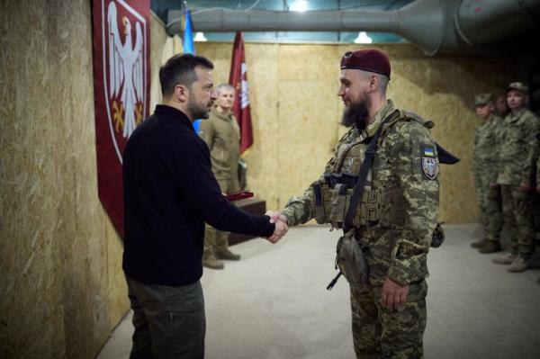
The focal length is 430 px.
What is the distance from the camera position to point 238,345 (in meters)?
2.89

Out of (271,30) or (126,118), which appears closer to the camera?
(126,118)

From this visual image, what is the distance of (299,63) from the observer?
6297mm

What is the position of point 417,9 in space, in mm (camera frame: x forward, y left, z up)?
(5434, -1860, 2150)

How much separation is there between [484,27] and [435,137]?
2028 mm

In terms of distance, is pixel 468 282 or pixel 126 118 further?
pixel 468 282

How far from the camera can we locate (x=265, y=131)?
6.40 metres

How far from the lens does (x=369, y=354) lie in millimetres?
2059

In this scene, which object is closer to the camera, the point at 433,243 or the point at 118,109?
the point at 433,243

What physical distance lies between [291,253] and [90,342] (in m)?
2.80

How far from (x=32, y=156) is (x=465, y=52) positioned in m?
5.68

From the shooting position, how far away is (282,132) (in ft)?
21.1

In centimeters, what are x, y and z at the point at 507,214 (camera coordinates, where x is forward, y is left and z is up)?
(475, -262, -39)

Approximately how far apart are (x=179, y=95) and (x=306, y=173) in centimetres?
482

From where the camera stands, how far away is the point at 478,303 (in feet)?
11.7

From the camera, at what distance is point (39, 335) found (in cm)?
194

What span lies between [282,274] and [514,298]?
2.07m

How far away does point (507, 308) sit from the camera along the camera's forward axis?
3.47 metres

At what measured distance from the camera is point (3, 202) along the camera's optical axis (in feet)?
5.41

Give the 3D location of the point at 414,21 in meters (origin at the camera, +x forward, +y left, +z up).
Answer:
(5.46, -1.83, 2.01)

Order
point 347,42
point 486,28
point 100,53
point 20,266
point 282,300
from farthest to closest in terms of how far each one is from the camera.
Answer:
point 347,42 → point 486,28 → point 282,300 → point 100,53 → point 20,266

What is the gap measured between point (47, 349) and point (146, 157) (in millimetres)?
1111

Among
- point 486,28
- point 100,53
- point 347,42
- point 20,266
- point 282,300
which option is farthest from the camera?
point 347,42
